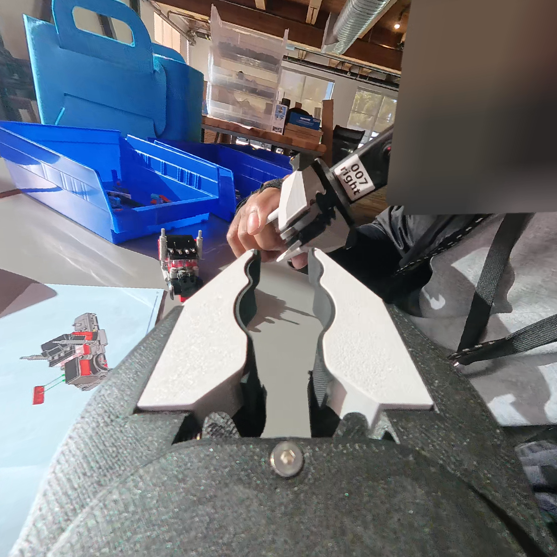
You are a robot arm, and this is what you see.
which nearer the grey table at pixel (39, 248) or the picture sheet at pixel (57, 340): the picture sheet
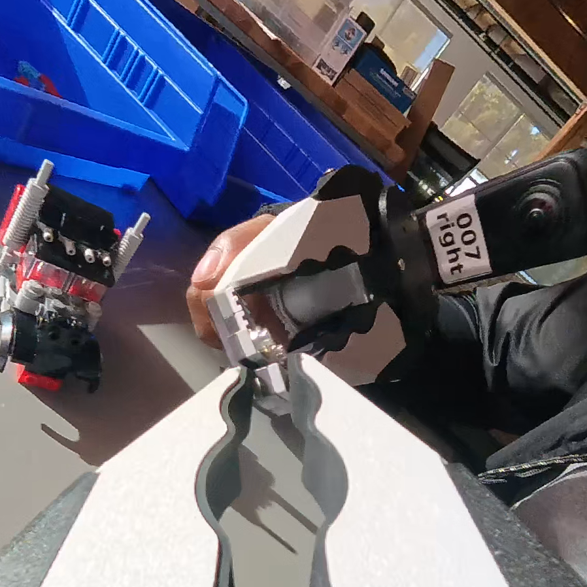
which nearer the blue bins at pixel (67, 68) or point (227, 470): point (227, 470)
